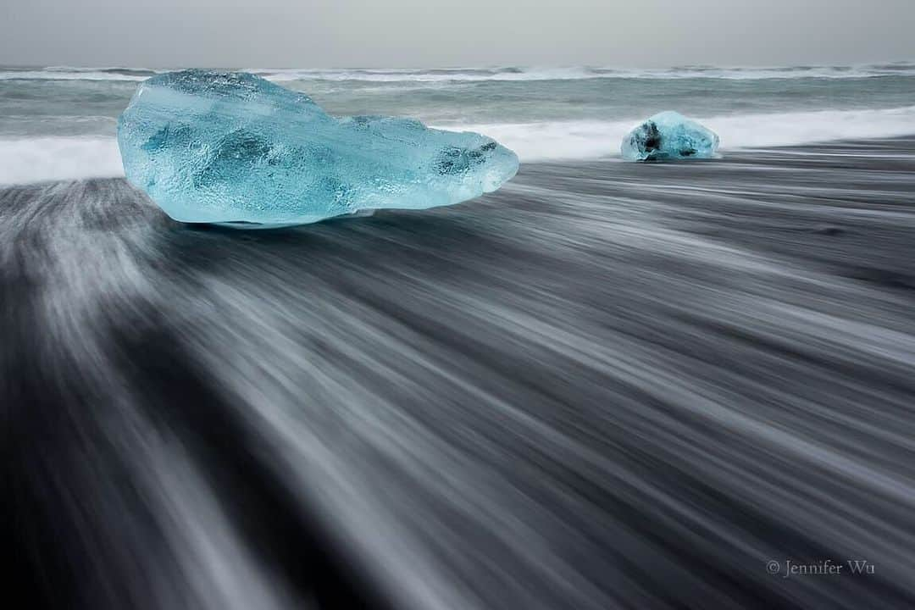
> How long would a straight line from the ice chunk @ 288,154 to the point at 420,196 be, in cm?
36.9 cm
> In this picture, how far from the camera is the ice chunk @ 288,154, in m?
1.938 m
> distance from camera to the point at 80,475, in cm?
88.0 cm
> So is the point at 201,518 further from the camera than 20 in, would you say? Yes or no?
yes
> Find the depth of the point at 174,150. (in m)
1.896 m
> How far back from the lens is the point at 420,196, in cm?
202.7 cm
